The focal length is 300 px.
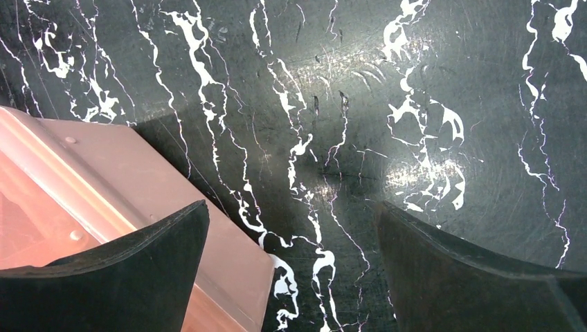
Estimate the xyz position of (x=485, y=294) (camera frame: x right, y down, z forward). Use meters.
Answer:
(0.041, 0.027, 0.064)

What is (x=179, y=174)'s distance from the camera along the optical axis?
255 mm

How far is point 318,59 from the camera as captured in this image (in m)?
0.228

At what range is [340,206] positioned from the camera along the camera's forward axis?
0.248 meters

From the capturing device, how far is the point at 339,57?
225 millimetres

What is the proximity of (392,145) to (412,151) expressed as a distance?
16 millimetres

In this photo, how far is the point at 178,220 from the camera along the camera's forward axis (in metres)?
0.114

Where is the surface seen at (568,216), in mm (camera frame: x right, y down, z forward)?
(203, 35, 219)

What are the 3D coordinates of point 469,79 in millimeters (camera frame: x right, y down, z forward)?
(125, -64, 212)

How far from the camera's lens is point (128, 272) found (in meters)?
0.079

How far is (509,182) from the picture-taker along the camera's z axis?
0.727 feet

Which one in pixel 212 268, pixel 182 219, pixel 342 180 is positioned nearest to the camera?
pixel 182 219

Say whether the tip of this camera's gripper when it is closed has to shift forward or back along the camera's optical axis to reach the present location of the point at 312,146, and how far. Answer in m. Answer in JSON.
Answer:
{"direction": "forward", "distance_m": 0.093}

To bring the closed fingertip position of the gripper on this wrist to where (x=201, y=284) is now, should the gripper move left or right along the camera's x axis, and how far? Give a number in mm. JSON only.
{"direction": "left", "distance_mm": 51}

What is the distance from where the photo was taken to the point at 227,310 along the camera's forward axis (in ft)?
0.552

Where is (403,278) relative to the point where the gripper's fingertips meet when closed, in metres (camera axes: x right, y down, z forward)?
(0.042, 0.021, -0.039)

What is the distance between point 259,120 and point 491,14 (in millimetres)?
181

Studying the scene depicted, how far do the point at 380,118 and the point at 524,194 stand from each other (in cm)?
12.1

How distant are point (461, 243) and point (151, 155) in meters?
0.232

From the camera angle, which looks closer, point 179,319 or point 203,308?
point 179,319

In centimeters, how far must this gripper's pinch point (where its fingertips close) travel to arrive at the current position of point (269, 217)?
11.6

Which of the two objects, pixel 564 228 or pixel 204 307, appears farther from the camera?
pixel 564 228

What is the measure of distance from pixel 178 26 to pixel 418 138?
0.209 m

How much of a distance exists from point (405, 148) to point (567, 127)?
0.109 m

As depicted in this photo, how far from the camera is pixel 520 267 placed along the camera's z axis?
2.77 inches

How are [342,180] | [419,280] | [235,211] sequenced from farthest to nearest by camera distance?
[235,211] > [342,180] > [419,280]
